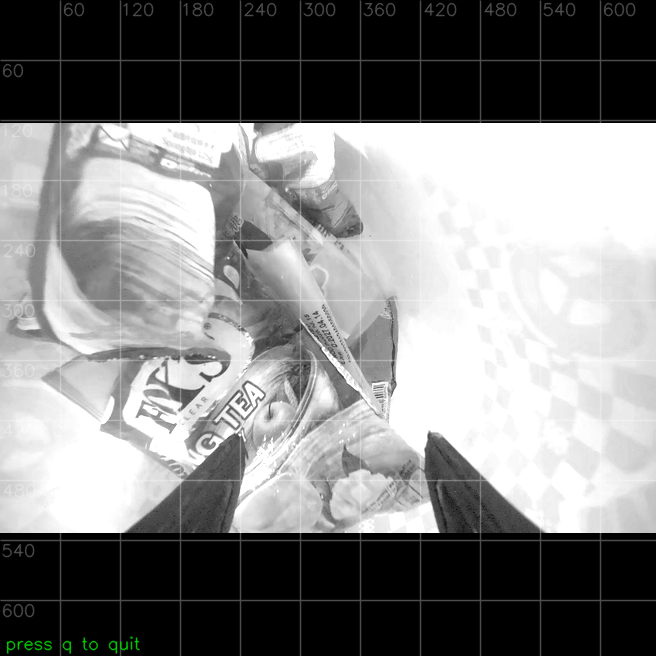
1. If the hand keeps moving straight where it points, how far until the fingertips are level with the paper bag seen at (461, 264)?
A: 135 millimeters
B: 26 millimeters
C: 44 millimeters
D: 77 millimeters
D: 77 millimeters
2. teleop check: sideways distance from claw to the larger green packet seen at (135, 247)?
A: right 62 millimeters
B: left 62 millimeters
B: left 62 millimeters
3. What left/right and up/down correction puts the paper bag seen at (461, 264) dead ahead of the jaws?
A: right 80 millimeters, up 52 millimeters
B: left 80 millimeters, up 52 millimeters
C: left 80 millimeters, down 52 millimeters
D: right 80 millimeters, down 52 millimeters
A: right 80 millimeters, up 52 millimeters
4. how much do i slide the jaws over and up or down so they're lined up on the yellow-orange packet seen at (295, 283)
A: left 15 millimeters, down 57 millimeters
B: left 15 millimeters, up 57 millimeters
B: left 15 millimeters, up 57 millimeters
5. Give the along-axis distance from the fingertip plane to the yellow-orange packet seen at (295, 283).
32 millimeters
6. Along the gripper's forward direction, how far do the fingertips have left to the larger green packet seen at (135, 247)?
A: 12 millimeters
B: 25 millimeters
A: 12 millimeters
